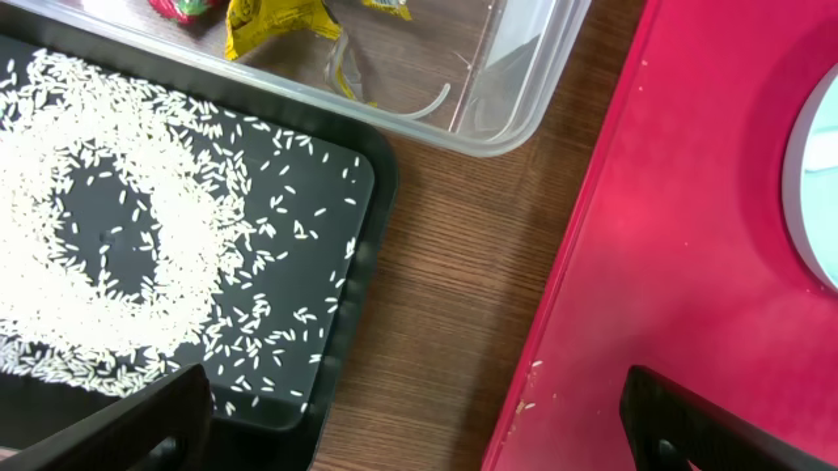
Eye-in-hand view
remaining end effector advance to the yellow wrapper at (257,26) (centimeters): 12.9
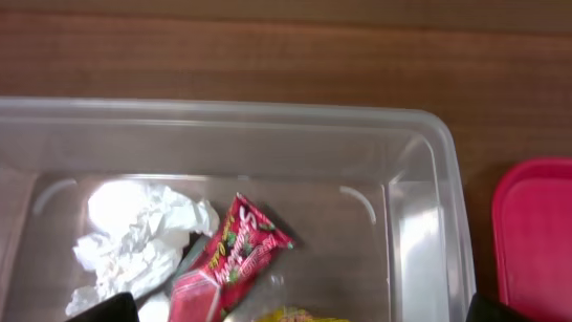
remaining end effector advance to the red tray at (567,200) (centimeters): 17.2
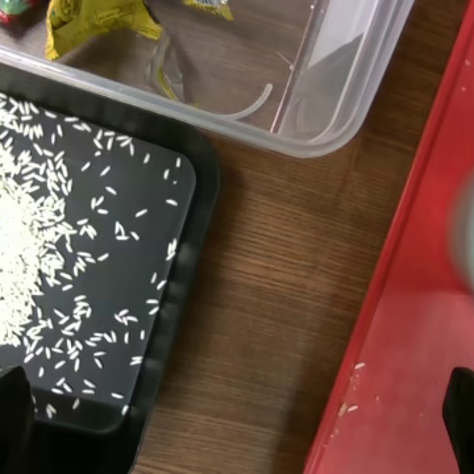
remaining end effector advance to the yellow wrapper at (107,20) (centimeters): 14.5
